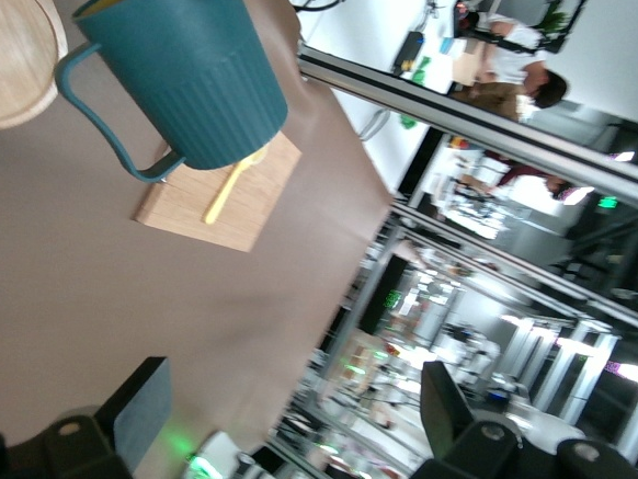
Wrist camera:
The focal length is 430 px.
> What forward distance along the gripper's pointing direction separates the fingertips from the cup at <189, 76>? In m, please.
0.053
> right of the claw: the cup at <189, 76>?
no
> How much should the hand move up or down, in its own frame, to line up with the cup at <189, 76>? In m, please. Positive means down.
-0.130
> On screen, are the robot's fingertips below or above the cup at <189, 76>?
below
